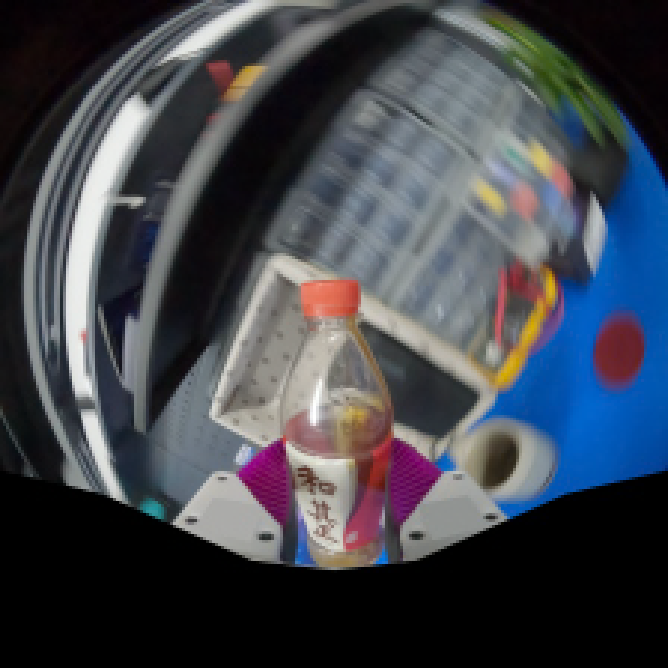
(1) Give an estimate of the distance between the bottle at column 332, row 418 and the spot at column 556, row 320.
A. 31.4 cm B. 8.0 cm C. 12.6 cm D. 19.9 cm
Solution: A.
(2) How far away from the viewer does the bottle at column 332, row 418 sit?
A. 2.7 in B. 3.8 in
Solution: B.
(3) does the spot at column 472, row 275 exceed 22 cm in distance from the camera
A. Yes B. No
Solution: A.
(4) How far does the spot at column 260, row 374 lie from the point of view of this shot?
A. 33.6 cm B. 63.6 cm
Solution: A.
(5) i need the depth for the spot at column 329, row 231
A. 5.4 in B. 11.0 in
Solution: B.
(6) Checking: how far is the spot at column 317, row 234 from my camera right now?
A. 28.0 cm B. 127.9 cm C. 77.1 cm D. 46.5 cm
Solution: A.
